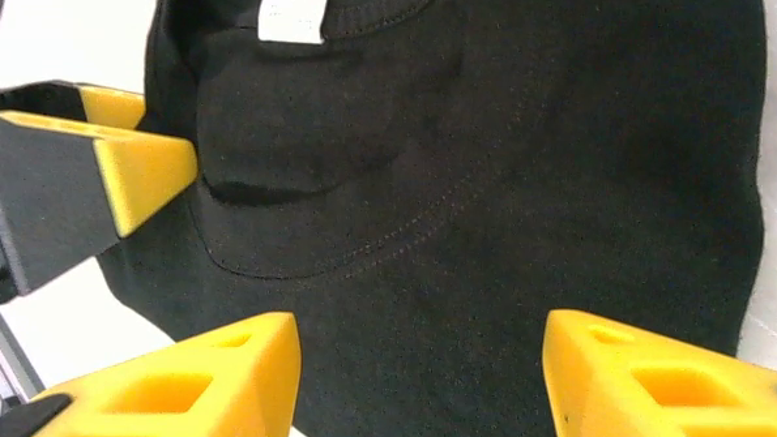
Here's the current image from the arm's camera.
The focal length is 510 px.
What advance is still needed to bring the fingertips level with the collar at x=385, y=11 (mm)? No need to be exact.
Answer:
approximately 98 mm
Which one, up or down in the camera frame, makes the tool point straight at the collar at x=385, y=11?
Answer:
up
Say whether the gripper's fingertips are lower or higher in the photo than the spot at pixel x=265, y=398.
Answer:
higher
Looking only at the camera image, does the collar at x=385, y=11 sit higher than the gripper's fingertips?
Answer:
yes
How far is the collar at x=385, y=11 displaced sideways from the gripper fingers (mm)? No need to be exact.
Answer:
left: 10 mm
